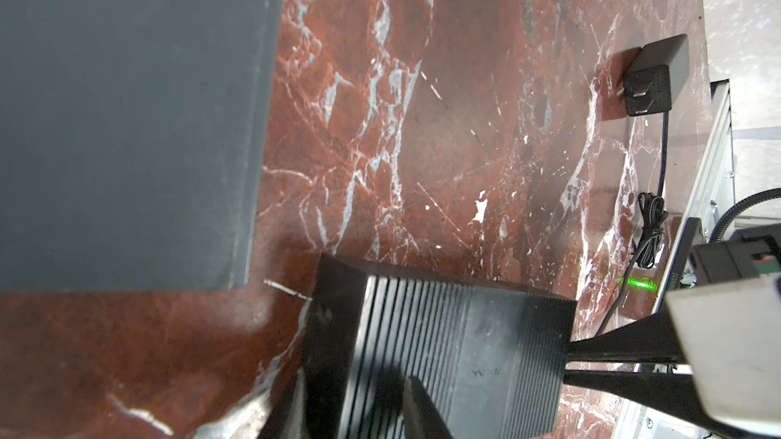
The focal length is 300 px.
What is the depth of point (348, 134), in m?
0.108
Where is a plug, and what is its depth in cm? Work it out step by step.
Position in the image: (657, 75)
Edge pixels: (652, 42), (662, 112)
Size in pixels = √((662 - 652)² + (112 - 42)²) = 71 px
Real size ≈ 5.1 cm
Distance from the camera = focal length × real size / size in pixels = 300 × 5.1 / 71 = 21.5 cm
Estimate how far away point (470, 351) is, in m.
0.114
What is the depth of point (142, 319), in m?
0.079
